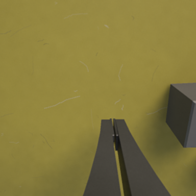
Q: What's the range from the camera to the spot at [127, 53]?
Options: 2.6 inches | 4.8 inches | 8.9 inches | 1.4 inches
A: 4.8 inches
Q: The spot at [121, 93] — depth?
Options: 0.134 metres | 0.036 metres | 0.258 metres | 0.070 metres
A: 0.134 metres
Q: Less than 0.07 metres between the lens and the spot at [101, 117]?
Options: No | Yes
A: No
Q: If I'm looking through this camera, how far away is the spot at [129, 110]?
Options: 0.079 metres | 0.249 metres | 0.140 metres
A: 0.140 metres
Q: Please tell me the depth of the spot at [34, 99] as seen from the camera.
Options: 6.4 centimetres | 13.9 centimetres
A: 13.9 centimetres
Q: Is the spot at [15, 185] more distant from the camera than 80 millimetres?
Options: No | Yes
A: Yes
